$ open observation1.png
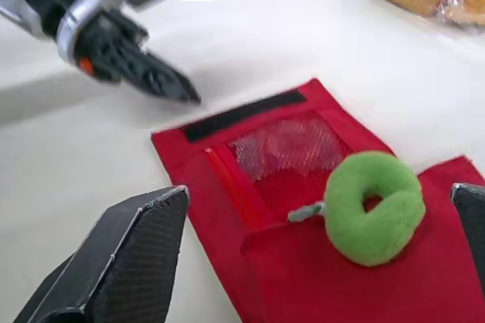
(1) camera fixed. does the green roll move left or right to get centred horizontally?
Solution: left
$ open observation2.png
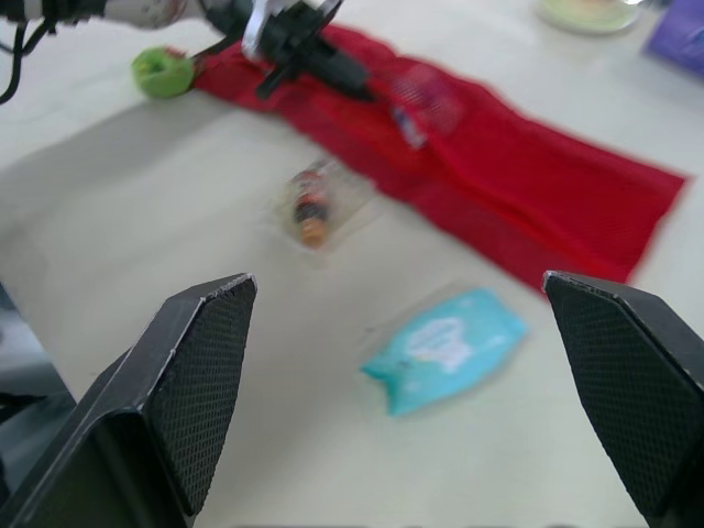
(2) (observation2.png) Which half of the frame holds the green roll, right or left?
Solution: left
